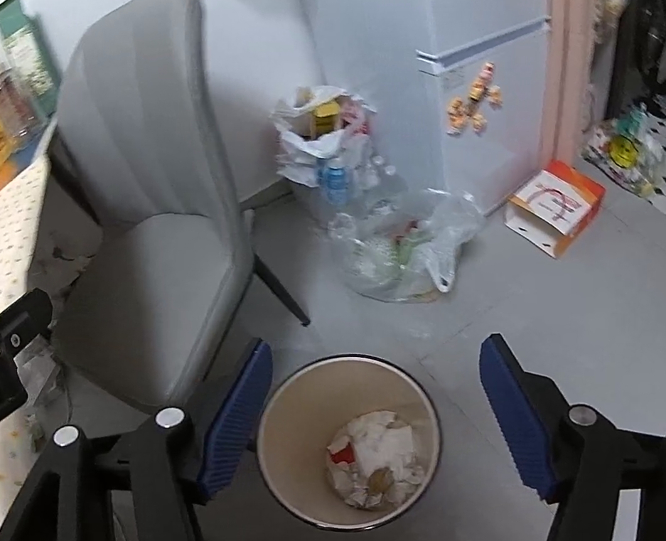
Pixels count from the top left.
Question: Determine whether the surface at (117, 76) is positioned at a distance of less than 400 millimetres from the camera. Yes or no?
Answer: no

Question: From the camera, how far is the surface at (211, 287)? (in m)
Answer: 0.651

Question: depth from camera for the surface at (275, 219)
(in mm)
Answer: 1389

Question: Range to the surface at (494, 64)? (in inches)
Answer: 29.3

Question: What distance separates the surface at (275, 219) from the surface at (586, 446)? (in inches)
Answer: 54.0

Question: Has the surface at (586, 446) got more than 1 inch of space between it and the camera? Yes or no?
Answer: yes

